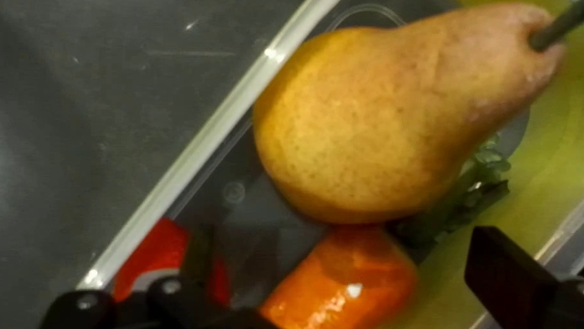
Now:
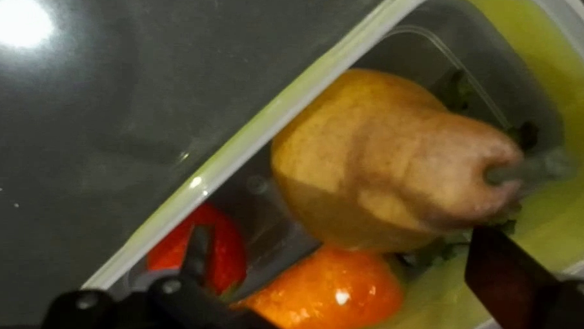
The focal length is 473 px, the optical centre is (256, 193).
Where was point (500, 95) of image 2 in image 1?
hidden
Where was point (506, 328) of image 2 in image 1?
on the gripper
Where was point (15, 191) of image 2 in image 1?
out of view
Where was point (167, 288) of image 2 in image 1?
on the gripper
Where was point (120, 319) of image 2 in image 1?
on the gripper
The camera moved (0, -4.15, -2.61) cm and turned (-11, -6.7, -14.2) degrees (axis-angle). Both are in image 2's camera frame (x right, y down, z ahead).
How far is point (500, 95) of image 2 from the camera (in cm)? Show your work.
Match in image 1: hidden, so can't triangulate
Depth: about 19.2 cm
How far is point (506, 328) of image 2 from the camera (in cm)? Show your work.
Match in image 1: it moves with the camera, so can't triangulate
Depth: about 13.7 cm
